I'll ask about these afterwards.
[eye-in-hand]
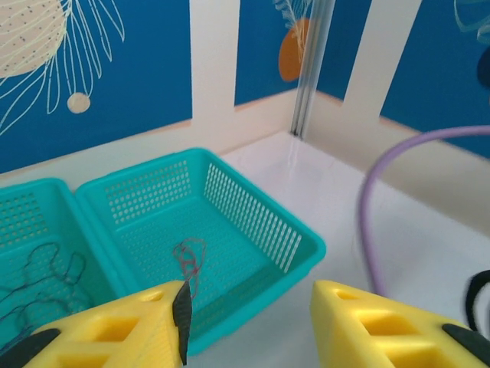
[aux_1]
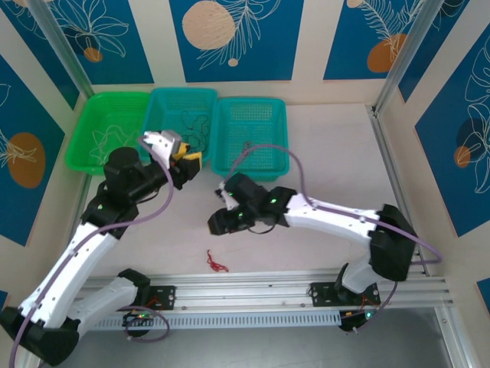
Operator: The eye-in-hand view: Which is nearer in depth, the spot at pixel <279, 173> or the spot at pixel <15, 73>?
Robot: the spot at pixel <15, 73>
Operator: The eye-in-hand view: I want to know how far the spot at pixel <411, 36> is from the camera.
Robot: around 665 mm
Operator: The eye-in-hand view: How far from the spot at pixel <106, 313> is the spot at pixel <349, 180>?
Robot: around 748 mm
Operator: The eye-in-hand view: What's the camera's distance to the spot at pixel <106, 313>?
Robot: around 72 mm
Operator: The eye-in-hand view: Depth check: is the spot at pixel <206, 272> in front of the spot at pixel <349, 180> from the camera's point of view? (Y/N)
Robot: Y
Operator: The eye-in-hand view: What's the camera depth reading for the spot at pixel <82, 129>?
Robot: around 529 mm
